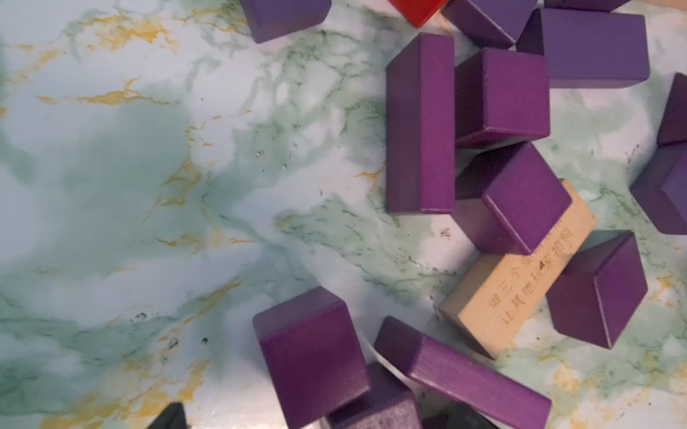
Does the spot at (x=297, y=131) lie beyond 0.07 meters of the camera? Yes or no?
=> Yes.
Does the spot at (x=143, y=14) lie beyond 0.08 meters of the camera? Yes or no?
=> Yes.
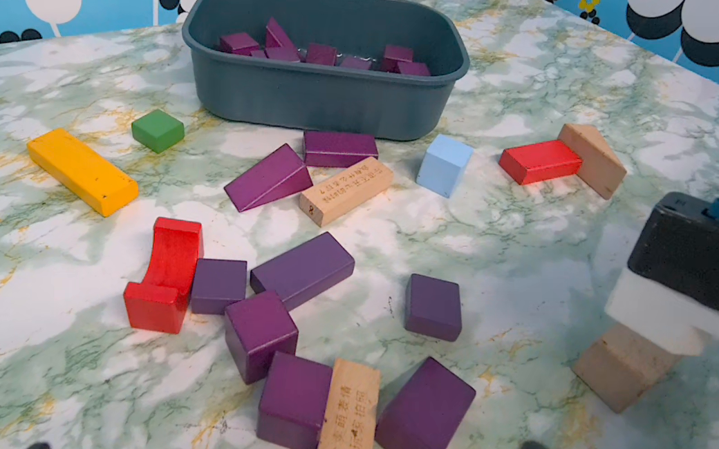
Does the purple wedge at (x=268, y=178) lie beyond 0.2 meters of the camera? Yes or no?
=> Yes.
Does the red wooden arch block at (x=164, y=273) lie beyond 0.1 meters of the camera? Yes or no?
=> Yes.
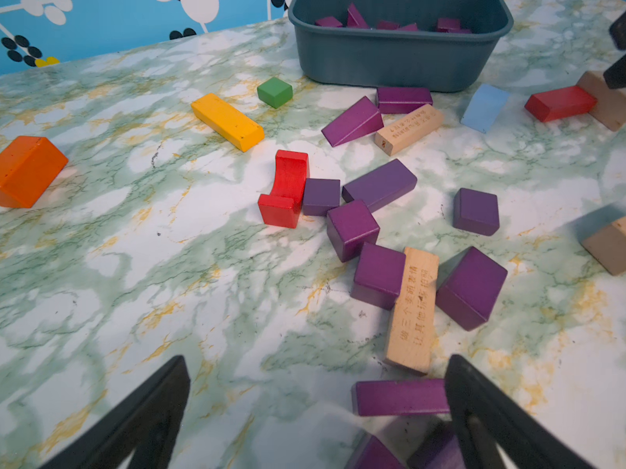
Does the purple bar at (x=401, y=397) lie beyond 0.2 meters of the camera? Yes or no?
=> No.
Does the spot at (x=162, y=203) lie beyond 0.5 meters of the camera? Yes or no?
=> No.
